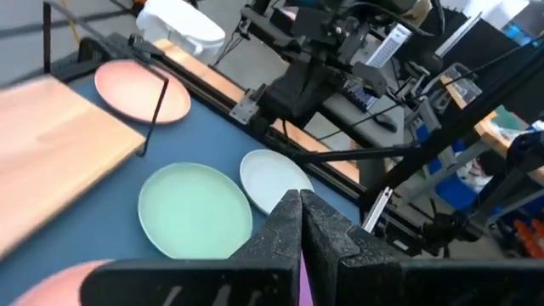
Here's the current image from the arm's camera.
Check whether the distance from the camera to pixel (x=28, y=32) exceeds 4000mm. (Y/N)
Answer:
N.
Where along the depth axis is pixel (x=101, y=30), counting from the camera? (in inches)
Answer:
78.8in.
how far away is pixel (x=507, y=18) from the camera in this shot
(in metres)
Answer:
3.870m.
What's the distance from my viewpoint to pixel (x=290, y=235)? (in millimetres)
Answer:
68mm.
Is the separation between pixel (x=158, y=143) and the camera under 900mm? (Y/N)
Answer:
Y.
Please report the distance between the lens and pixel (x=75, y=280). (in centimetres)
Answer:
32.7cm.
